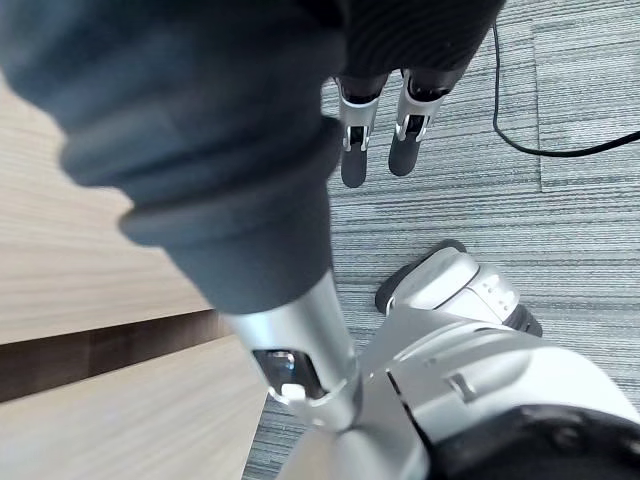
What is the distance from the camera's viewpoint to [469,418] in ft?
0.384

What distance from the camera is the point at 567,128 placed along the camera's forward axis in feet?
1.673

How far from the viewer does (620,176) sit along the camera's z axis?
48.4 cm

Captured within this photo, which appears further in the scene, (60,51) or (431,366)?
(431,366)

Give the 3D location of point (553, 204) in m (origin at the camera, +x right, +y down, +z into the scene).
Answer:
(0.410, -0.080, 0.512)

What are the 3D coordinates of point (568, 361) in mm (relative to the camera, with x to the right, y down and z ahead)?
(107, 46, 126)

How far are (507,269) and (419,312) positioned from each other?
1.376 ft

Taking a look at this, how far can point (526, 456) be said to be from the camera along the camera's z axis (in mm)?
102

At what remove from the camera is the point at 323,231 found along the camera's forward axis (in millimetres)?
61

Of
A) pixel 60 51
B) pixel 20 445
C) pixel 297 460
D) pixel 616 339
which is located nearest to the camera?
pixel 60 51

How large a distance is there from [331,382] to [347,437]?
0.089ft

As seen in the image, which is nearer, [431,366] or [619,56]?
[431,366]

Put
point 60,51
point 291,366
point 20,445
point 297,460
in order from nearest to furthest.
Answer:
1. point 60,51
2. point 291,366
3. point 297,460
4. point 20,445

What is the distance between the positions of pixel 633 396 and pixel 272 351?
0.683 meters

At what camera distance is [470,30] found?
0.076 metres

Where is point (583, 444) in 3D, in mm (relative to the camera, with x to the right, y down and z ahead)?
(95, 67, 103)

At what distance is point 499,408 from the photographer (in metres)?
0.122

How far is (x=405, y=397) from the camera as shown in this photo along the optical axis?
0.347ft

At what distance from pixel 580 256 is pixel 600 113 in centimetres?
24.1

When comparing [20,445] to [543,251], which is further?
[543,251]

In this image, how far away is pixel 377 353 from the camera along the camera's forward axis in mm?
148

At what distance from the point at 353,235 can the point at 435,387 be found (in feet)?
1.703

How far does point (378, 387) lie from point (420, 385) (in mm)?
15
